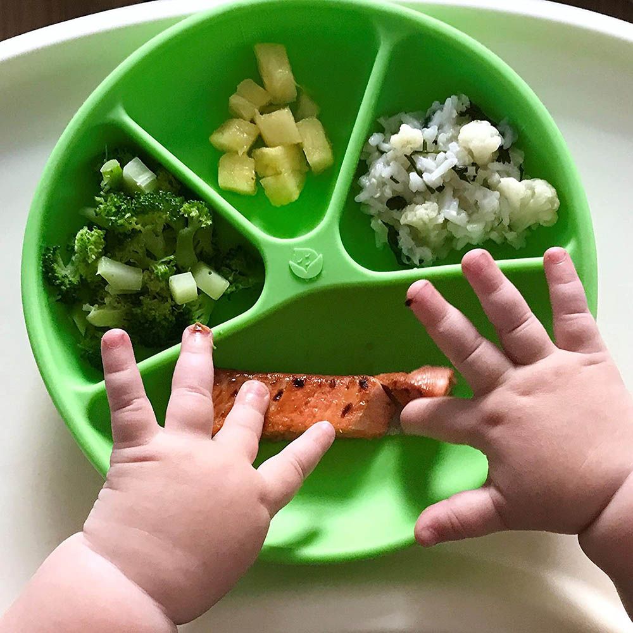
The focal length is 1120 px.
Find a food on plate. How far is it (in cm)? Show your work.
Location: (330, 399)
Edge pixels: (214, 405), (450, 390)
Span in pixels = sqrt((450 - 214)^2 + (405 - 390)^2) = 236 px
Real span: about 7.6 cm
Distance from the camera = focal length * real span / span in pixels = 1120 * 7.6 / 236 = 36.1 cm
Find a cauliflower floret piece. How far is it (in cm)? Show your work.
Location: (528, 202)
Edge pixels: (497, 189), (557, 215)
Span in pixels = sqrt((557 - 497)^2 + (215 - 189)^2) = 65 px
Real span: about 2.1 cm
Distance from the camera = focal length * real span / span in pixels = 1120 * 2.1 / 65 = 36.2 cm
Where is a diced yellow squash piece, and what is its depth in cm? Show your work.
Location: (276, 72)
Edge pixels: (265, 43), (288, 102)
Span in pixels = sqrt((288 - 265)^2 + (102 - 43)^2) = 63 px
Real span: about 2.1 cm
Distance from the camera = focal length * real span / span in pixels = 1120 * 2.1 / 63 = 37.3 cm
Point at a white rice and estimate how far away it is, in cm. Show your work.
Location: (449, 183)
Edge pixels: (367, 170), (557, 202)
Span in pixels = sqrt((557 - 367)^2 + (202 - 170)^2) = 193 px
Real span: about 6.2 cm
Distance from the camera = focal length * real span / span in pixels = 1120 * 6.2 / 193 = 36.0 cm
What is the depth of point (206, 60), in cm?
36.9
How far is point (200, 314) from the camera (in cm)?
36.6
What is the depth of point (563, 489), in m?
0.314
